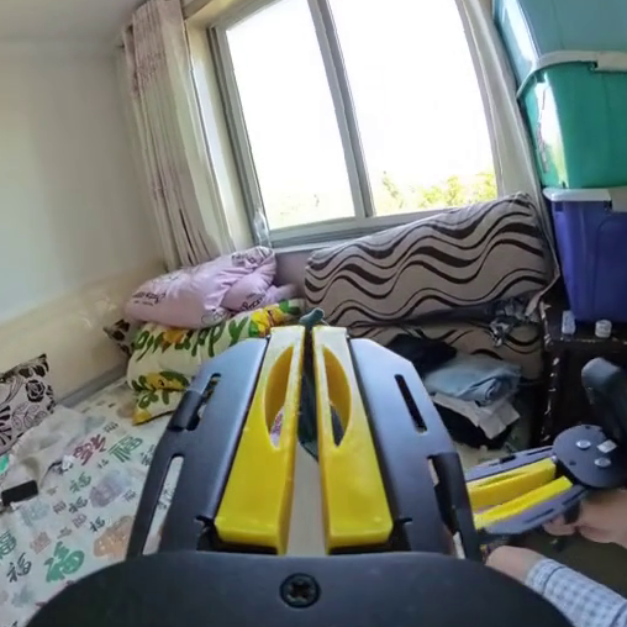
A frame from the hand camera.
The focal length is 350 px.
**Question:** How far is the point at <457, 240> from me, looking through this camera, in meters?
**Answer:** around 1.207 m

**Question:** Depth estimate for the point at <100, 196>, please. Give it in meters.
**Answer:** around 2.146 m

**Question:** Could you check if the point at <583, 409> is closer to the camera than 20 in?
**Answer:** no

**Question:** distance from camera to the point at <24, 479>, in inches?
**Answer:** around 44.1 in

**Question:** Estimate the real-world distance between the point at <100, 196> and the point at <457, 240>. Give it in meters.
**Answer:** around 2.352 m

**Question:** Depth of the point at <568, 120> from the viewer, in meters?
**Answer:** around 0.585 m

